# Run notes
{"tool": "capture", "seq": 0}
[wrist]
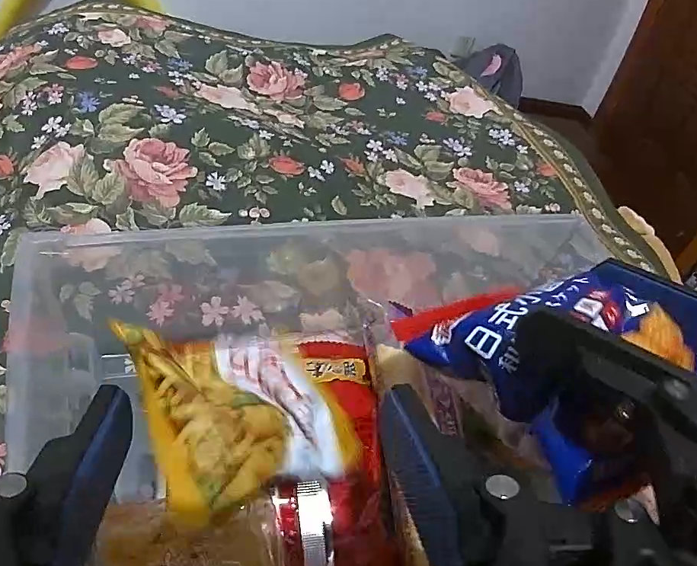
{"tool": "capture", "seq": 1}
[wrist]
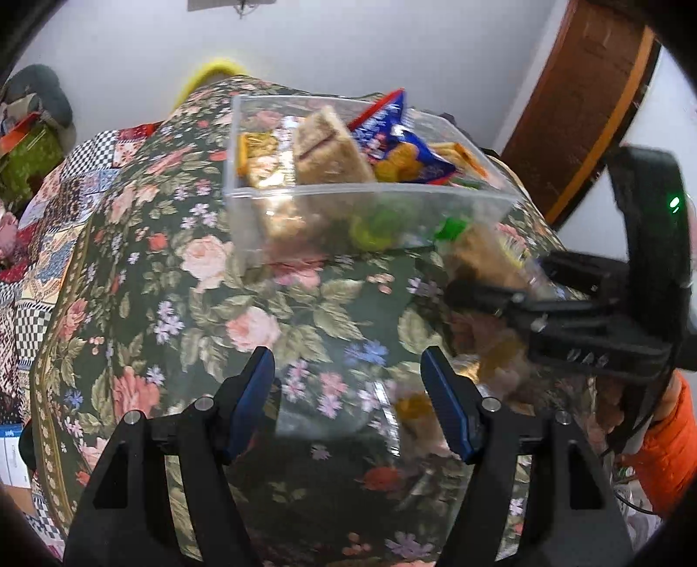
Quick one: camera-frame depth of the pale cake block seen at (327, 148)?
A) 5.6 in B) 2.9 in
A
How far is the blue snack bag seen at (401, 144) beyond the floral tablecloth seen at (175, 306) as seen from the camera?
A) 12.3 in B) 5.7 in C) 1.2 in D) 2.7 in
C
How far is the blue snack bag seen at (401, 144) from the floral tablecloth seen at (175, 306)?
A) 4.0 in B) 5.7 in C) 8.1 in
C
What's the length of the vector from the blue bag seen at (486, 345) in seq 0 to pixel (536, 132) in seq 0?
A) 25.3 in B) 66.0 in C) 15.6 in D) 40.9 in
C
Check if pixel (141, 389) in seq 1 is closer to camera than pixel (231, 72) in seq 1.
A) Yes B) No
A
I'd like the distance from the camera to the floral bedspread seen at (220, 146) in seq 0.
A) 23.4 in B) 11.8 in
B
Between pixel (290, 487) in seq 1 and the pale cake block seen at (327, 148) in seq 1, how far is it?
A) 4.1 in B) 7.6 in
B
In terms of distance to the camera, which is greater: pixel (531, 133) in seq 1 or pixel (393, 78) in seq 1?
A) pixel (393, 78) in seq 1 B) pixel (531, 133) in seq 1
B
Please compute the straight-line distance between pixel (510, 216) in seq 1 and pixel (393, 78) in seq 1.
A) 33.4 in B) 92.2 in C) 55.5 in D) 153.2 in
C
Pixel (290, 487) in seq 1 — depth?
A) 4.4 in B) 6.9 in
A
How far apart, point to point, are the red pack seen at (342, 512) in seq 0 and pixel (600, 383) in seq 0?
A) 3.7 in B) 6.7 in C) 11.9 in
A
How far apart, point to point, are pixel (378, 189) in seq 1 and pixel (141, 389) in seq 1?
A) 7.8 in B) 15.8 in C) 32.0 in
A
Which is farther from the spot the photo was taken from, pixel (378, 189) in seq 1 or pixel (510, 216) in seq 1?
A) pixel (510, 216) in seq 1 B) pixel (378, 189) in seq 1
A
